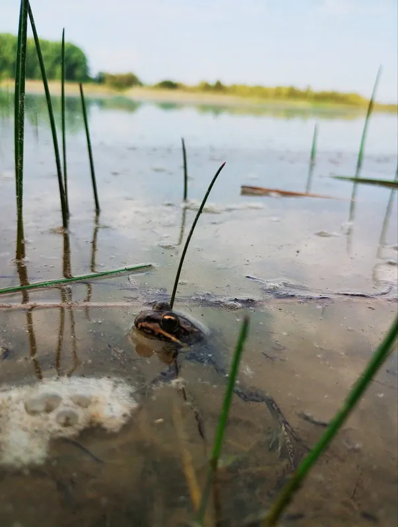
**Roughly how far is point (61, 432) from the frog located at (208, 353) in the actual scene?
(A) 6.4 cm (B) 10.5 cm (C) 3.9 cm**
(A)

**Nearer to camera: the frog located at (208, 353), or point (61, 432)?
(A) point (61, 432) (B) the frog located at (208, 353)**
(A)

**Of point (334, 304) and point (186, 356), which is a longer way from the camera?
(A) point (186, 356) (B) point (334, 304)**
(B)

